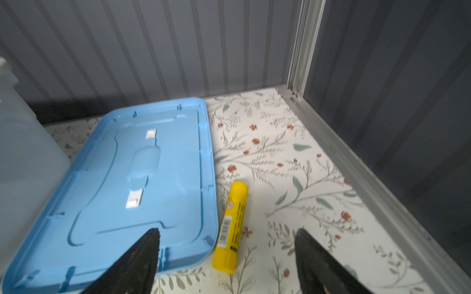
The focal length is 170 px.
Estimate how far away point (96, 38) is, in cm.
35.1
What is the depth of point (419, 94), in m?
0.214
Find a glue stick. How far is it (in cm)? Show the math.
Pixel: (231, 226)
Endpoints: (222, 224), (242, 229)
Size in the image = sqrt((242 - 222)^2 + (229 - 224)^2) = 21 px
True size: about 2.4 cm
Depth = focal length * true size / size in the image = 170 * 2.4 / 21 = 19.4 cm
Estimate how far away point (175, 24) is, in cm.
36.0
